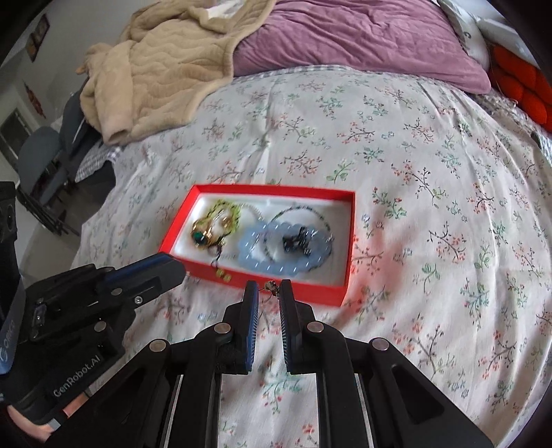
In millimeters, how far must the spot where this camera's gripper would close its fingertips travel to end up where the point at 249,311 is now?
41

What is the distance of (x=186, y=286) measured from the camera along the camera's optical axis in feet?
0.756

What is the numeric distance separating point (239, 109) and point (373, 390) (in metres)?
0.447

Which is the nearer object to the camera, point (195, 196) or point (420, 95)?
point (195, 196)

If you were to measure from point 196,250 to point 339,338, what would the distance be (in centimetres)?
17.5

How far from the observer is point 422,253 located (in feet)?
0.582

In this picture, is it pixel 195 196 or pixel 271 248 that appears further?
pixel 195 196

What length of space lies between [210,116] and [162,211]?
0.775 ft

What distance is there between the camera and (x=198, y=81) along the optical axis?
494 mm

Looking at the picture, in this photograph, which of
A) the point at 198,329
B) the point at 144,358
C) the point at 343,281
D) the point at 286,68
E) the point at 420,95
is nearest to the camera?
the point at 144,358

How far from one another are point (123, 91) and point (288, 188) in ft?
2.453

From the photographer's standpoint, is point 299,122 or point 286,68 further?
point 286,68

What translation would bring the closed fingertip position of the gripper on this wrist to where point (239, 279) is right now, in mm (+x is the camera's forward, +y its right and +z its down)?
(51, -27, 4)

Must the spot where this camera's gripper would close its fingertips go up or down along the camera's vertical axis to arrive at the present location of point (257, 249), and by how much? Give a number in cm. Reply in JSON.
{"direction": "up", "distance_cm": 2.2}

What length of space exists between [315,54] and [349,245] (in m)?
0.551

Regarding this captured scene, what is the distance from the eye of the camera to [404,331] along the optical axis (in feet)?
0.480

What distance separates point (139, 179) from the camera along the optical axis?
43.2 cm

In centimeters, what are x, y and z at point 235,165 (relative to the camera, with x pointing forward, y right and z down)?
(31.2, -5.4, -10.5)

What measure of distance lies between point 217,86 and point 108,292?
569mm

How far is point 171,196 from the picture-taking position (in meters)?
0.323

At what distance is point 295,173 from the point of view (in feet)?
0.913

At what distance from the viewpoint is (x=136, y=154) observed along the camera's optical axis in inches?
19.68

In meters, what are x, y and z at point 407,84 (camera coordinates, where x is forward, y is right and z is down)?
(0.286, 0.282, -0.305)

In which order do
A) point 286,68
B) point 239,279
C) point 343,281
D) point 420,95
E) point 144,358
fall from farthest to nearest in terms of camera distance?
1. point 286,68
2. point 420,95
3. point 239,279
4. point 343,281
5. point 144,358

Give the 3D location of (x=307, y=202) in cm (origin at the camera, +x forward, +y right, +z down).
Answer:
(20.2, 3.6, -2.9)

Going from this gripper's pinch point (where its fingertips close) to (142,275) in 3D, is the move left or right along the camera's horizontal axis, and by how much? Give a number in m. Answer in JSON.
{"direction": "left", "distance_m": 0.077}

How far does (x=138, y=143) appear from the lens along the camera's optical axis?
0.509m
